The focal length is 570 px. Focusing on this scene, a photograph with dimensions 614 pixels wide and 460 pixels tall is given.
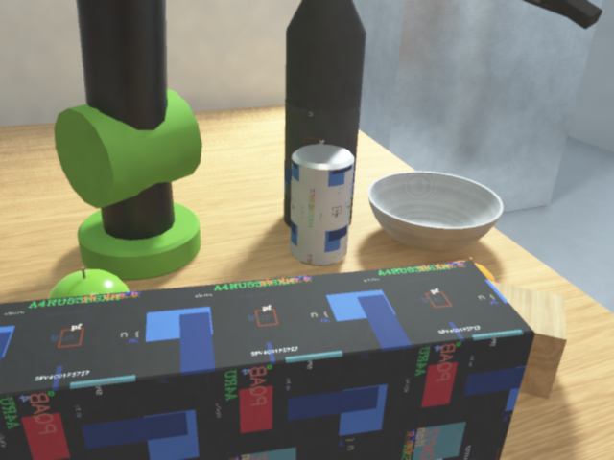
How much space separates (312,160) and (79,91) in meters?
0.632

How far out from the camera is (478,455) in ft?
0.886

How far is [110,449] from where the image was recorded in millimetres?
220

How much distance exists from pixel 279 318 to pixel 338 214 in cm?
37.6

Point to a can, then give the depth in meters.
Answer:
(320,203), 0.598 meters

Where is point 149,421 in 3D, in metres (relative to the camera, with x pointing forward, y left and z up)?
(0.217, 0.060, -0.072)

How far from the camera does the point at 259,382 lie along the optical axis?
0.720 feet

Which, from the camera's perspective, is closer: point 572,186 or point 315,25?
point 315,25

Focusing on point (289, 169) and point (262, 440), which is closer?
point (262, 440)

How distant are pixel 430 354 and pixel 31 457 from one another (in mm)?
157

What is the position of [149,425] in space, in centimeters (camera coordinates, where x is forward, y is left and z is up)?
(21.8, 6.0, -7.4)

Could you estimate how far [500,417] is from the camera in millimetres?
260

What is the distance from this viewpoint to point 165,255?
0.600m

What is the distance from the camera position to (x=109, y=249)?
1.933 ft

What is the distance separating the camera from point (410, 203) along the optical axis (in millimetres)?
746

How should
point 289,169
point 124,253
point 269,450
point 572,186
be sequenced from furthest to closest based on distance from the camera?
point 572,186, point 289,169, point 124,253, point 269,450

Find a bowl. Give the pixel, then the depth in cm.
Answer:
(434, 209), 74.5 cm

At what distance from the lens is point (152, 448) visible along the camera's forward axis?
0.224 metres

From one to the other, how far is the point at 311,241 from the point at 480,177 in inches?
66.36
